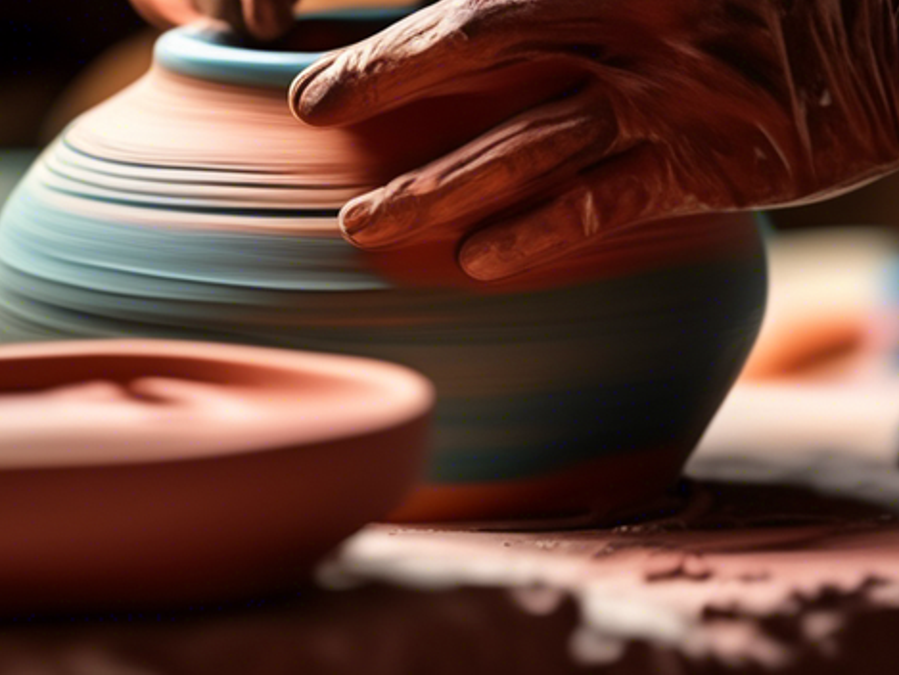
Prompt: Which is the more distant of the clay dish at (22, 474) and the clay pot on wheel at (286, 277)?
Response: the clay pot on wheel

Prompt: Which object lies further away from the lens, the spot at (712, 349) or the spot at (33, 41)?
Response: the spot at (33, 41)

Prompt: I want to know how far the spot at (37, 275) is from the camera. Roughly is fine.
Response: about 97 cm

